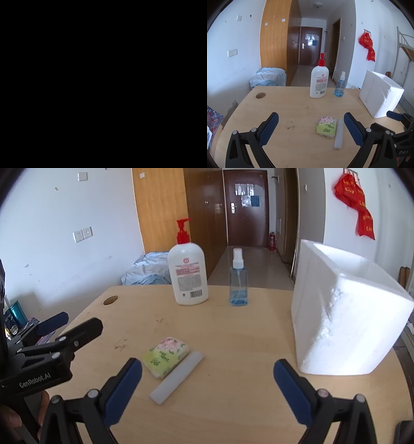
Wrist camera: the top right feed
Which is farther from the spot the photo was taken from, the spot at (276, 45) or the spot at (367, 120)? When the spot at (276, 45) and the spot at (367, 120) are compared by camera distance, the farther is the spot at (276, 45).
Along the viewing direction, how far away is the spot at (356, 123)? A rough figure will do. The spot at (356, 123) sits 0.08 meters from the camera.
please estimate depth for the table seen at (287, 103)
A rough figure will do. The camera's distance to the table seen at (287, 103) comes out to 0.32 meters.
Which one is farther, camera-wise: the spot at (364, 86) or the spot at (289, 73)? As for the spot at (364, 86) and the spot at (289, 73), the farther away is the spot at (289, 73).
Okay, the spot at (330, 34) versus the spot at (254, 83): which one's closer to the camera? Between the spot at (330, 34) and the spot at (254, 83), the one that comes first in depth is the spot at (254, 83).
